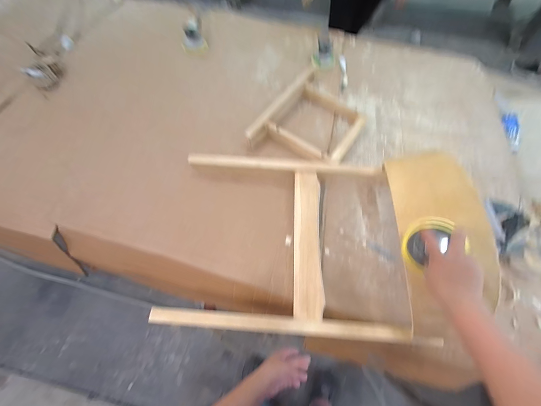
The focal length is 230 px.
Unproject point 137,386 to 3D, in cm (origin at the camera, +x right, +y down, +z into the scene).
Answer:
(-65.7, 90.5, 115.2)

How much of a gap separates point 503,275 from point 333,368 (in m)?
0.838

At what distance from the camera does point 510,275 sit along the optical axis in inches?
28.23

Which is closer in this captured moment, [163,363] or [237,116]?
[237,116]

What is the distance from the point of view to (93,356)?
121.9 centimetres

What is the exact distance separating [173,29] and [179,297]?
1273 mm

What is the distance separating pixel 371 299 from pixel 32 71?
1421 millimetres

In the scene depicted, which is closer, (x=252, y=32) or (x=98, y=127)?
(x=98, y=127)

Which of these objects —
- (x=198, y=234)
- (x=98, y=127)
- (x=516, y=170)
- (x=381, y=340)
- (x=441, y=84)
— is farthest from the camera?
(x=441, y=84)

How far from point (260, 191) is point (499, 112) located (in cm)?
114.4

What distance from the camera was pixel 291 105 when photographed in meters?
0.943

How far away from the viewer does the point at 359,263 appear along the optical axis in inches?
27.72

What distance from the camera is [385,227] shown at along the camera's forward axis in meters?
0.768

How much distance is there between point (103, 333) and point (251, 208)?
117.3cm

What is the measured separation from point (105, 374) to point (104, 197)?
0.987 metres

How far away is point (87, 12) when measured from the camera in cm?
98.6

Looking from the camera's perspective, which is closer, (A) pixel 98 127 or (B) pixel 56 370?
(A) pixel 98 127

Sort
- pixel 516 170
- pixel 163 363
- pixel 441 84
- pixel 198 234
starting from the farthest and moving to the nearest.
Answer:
pixel 163 363 → pixel 441 84 → pixel 516 170 → pixel 198 234

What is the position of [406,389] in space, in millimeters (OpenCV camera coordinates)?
(630, 865, 1087)

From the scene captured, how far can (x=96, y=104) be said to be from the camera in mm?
883

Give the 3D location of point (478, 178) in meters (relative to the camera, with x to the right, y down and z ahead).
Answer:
(0.773, -0.091, 0.871)

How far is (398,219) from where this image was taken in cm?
57.0

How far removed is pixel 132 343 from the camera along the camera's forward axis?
1239 millimetres
